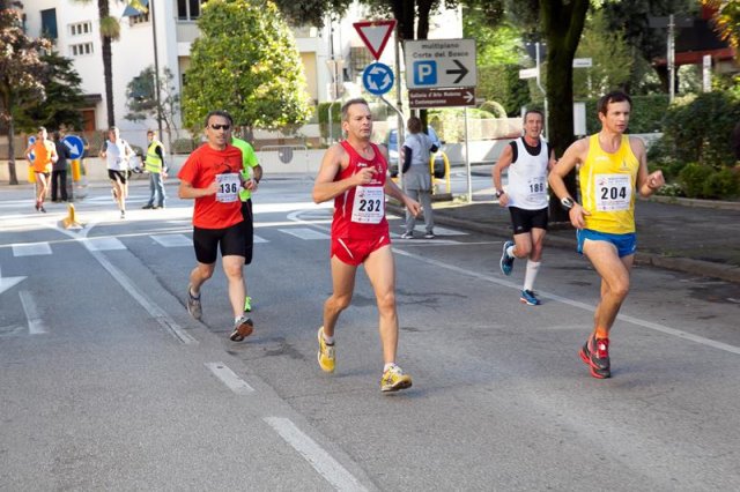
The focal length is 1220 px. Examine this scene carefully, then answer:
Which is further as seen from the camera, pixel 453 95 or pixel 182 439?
pixel 453 95

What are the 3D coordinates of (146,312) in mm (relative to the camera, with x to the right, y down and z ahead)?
(-2153, 640, 11727)

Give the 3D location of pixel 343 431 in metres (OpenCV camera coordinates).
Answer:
(-0.14, 1.02, 6.69)

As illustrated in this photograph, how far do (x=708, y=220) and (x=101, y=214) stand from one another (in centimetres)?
1391

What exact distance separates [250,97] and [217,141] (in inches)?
1714

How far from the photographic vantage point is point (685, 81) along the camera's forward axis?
163 feet

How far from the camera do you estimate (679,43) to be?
55875 mm

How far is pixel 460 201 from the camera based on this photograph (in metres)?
25.6

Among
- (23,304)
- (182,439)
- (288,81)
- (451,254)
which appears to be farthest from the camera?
(288,81)

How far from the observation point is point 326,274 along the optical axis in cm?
1431

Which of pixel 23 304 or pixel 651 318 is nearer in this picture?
pixel 651 318

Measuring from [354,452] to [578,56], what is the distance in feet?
149

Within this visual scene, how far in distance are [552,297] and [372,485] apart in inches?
261

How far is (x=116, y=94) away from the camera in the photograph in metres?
65.1

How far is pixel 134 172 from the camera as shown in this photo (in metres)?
47.1

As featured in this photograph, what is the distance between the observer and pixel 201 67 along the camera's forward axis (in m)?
53.8

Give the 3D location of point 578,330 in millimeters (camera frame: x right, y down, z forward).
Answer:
(1692, 689, 9883)

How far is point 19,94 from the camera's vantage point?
5066cm

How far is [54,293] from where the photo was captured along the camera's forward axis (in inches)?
529

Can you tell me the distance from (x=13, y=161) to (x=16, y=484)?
147 ft

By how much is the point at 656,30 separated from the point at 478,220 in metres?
36.2

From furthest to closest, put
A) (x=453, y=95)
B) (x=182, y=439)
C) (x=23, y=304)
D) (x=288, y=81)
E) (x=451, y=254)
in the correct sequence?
(x=288, y=81) → (x=453, y=95) → (x=451, y=254) → (x=23, y=304) → (x=182, y=439)

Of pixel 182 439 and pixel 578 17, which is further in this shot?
pixel 578 17
